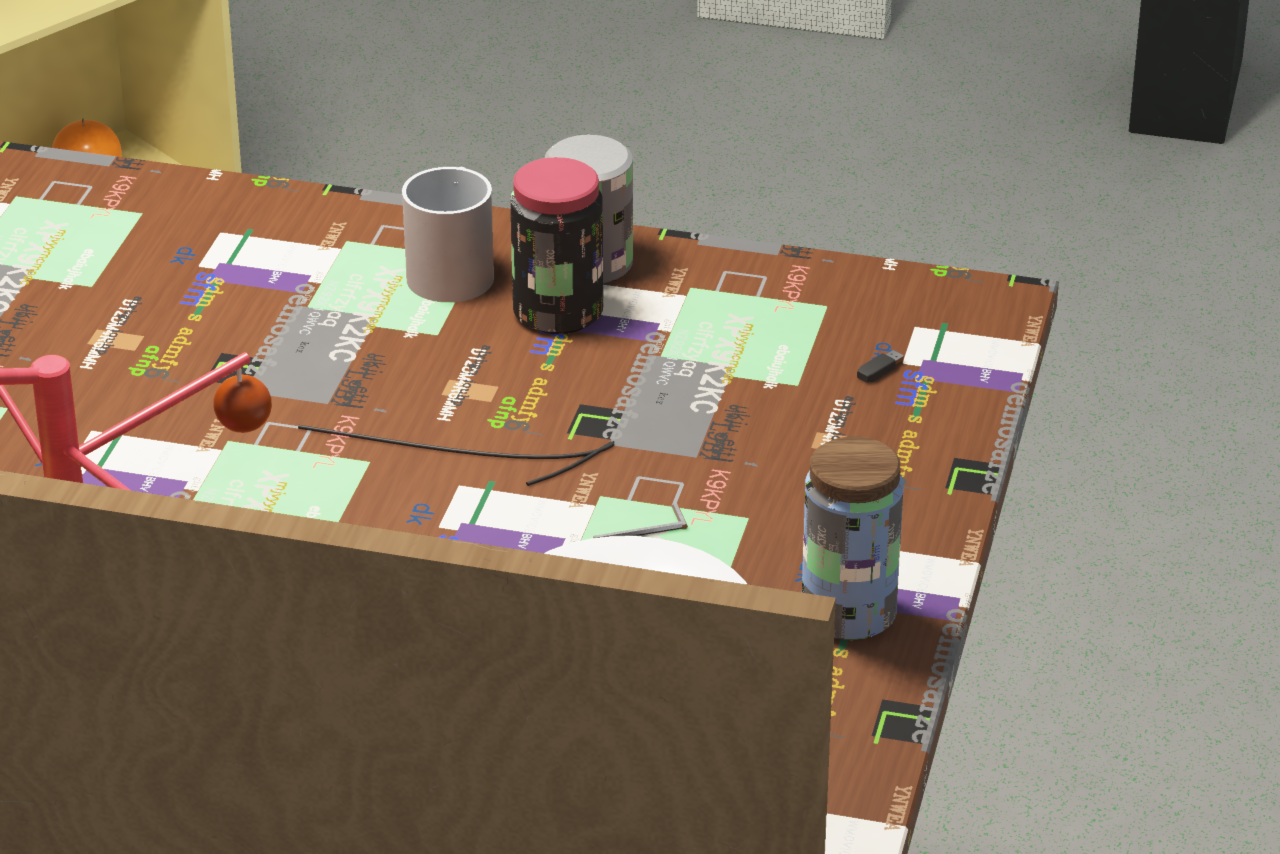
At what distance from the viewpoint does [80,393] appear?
9.222 feet

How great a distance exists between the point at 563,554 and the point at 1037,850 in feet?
3.892

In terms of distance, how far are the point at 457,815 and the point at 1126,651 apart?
209.9 cm

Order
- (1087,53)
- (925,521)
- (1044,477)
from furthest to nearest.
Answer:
1. (1087,53)
2. (1044,477)
3. (925,521)

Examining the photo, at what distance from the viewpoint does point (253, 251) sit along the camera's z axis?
298.6 cm

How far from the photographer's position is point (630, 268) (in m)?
2.955

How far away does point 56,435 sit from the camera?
243.6 centimetres

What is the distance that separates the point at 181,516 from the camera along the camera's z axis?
184.5cm

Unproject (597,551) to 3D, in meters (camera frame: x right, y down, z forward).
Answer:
(-0.032, 0.094, 2.616)

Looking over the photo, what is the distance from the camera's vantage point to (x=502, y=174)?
4.754 meters

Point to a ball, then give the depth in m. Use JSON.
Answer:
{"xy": [242, 404], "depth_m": 2.527}

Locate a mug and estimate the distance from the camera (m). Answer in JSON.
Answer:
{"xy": [448, 234], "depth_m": 2.881}

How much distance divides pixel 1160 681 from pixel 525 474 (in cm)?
135.1

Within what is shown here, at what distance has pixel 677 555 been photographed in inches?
102.81

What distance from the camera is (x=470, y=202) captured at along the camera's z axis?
2941 mm

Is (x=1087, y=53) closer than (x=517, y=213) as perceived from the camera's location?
No

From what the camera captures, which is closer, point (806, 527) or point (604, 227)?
point (806, 527)

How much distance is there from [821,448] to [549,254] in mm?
413

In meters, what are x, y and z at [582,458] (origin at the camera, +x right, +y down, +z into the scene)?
(-0.045, 0.025, 2.732)
